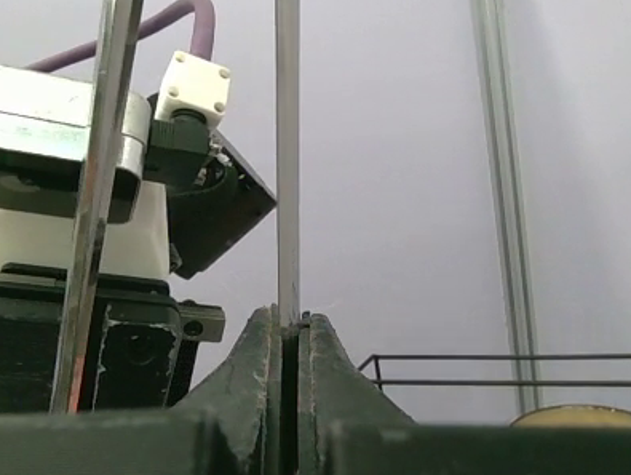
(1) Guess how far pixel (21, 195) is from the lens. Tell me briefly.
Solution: 175 millimeters, roughly.
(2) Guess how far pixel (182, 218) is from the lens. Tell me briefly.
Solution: 248 millimeters, roughly.
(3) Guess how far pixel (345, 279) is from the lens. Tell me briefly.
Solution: 790 millimeters, roughly.
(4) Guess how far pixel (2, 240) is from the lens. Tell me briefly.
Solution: 190 millimeters, roughly.
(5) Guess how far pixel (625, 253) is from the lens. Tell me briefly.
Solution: 764 millimeters, roughly.
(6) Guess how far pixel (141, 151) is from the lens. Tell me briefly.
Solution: 167 millimeters, roughly.
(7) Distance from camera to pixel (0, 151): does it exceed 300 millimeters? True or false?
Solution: False.
